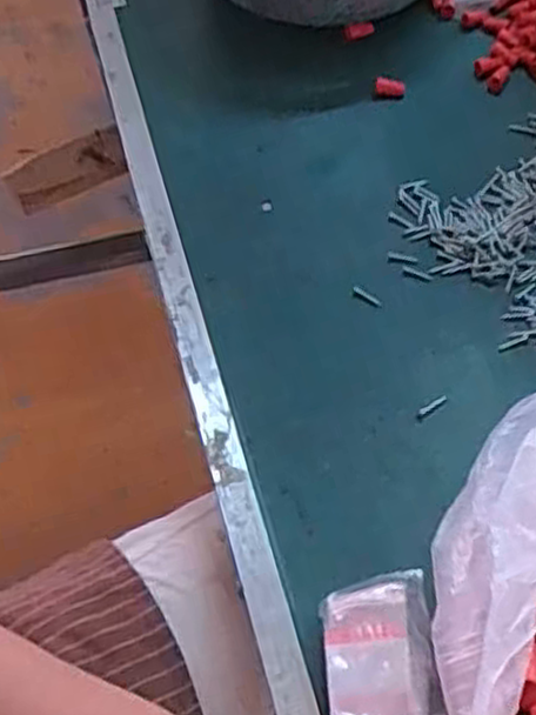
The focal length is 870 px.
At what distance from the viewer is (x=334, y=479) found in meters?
0.50

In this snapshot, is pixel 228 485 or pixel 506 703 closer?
pixel 506 703

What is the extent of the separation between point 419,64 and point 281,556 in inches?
15.76

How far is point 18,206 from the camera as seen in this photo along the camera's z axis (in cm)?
151.4

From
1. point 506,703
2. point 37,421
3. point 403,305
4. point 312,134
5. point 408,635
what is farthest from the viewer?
point 37,421

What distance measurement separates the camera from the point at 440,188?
59.2 centimetres

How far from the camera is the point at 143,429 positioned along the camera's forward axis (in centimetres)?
139.0

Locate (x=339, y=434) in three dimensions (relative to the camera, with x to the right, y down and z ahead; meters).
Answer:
(0.043, 0.045, 0.512)

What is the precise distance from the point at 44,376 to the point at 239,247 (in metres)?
0.90

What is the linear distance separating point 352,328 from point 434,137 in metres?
0.17

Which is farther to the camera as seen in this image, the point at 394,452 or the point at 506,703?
the point at 394,452

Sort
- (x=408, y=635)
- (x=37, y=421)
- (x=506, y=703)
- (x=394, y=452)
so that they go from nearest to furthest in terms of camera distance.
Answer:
(x=506, y=703)
(x=408, y=635)
(x=394, y=452)
(x=37, y=421)

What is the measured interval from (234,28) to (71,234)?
33.46 inches

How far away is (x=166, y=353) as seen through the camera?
1.41 meters

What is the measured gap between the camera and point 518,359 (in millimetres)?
524

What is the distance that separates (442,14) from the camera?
687 mm

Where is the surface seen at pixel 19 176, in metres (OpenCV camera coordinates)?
(-0.413, -0.306, 1.510)

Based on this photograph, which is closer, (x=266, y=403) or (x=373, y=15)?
(x=266, y=403)

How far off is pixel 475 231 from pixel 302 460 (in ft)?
0.65

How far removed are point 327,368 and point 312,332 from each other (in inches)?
1.30

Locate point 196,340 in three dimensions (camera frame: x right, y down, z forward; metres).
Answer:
(-0.044, -0.012, 0.558)

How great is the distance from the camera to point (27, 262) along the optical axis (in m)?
1.40

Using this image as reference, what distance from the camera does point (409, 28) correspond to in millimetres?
688
